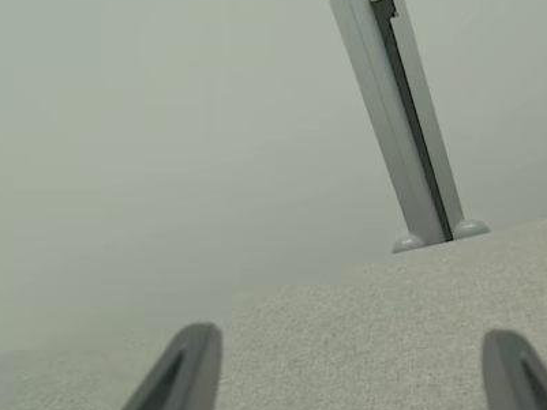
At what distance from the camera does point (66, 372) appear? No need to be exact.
Estimated at 46 centimeters.
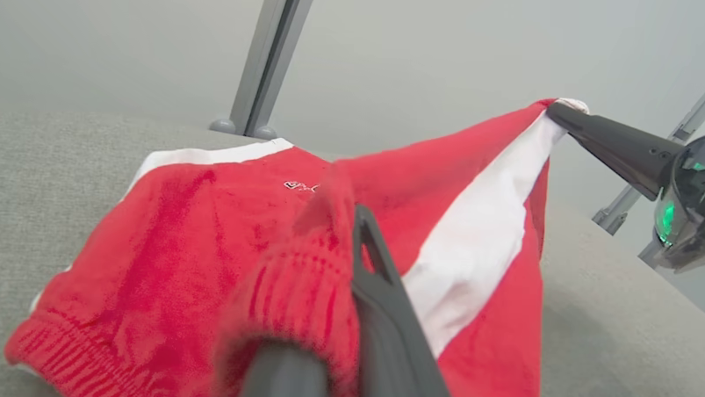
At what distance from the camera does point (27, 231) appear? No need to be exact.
Estimated at 19 centimeters.
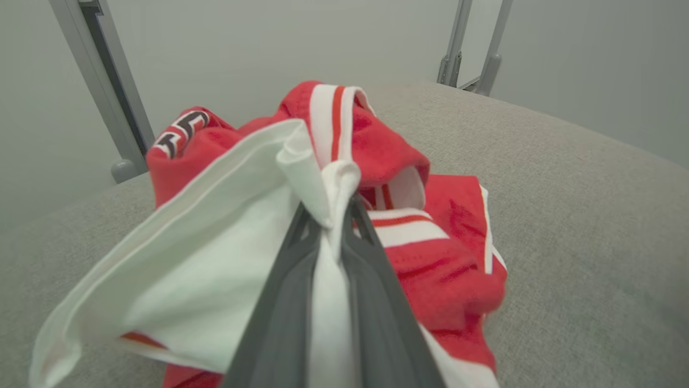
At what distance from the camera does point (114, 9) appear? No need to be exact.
Estimated at 40 centimeters.
